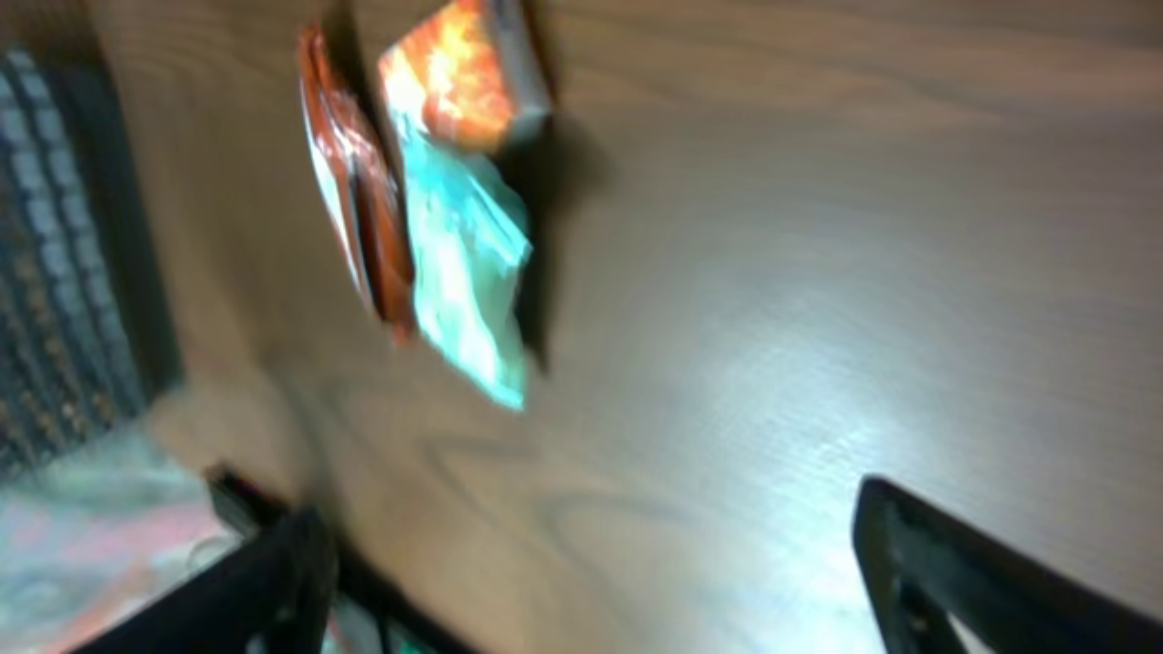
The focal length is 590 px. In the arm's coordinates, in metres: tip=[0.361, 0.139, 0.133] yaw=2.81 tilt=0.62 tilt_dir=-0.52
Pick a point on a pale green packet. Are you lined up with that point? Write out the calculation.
Pale green packet: pixel (466, 209)
Spot straight below the gripper: (816, 320)
Error right in the image ≈ -0.120 m
Error up in the image ≈ 0.034 m
Image right, in the arm's axes = (cos(yaw), sin(yaw)) = (cos(2.81), sin(2.81)) = (-0.946, 0.326)
Image up, in the arm's axes = (-sin(yaw), cos(yaw)) = (-0.326, -0.946)
Move = error right × image right + error up × image up = -0.120 × (-0.946, 0.326) + 0.034 × (-0.326, -0.946) = (0.102, -0.071) m
Goal = tip + move = (0.361, 0.139) + (0.102, -0.071) = (0.463, 0.068) m
Length of the move = √(0.102² + (-0.071)²) = 0.124 m
Lined up (within 0.02 m)? 0.124 ≥ 0.02, so no
